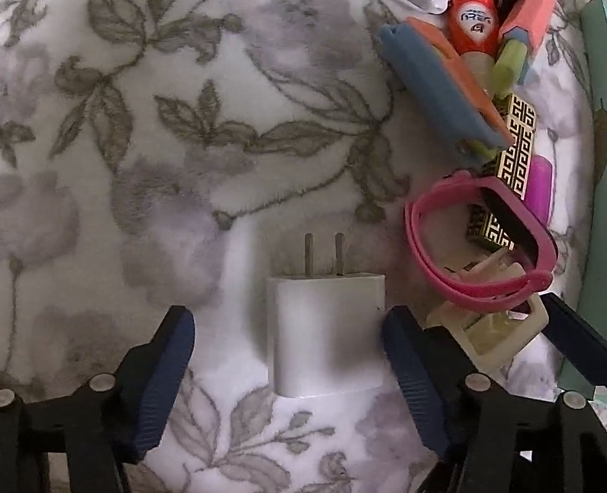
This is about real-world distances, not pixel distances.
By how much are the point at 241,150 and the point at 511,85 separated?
0.127m

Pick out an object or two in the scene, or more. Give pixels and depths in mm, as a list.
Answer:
- white charger [323,333]: 120 mm
- floral blanket [55,112]: 131 mm

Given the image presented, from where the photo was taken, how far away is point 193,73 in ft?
0.465

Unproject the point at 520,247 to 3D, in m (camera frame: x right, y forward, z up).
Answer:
(0.084, 0.120, -0.002)

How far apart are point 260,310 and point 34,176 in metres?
0.122

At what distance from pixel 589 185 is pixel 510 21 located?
4.63 inches

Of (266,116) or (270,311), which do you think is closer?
(270,311)

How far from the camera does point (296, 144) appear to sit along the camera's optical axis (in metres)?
0.147

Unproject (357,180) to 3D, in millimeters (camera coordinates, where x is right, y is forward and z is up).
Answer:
(23, 151, 28)

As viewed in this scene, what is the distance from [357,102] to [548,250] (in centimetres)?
10.3

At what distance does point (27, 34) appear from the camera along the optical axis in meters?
0.127

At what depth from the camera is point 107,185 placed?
0.135 m

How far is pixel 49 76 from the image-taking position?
13.0 centimetres

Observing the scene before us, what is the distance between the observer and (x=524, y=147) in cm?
14.8

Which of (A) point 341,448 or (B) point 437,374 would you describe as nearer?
(B) point 437,374

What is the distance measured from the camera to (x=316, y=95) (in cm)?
14.9

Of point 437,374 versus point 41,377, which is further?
point 41,377

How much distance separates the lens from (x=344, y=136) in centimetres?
15.1
